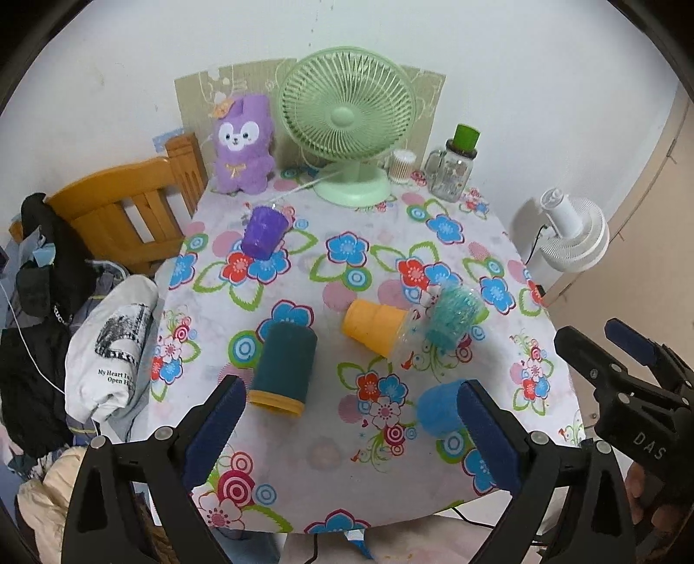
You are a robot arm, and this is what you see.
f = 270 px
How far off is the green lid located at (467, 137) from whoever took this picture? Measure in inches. 17.3 inches
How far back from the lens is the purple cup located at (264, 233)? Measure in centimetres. 40.2 centimetres
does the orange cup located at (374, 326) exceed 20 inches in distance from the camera nope
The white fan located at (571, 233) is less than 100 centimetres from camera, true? yep
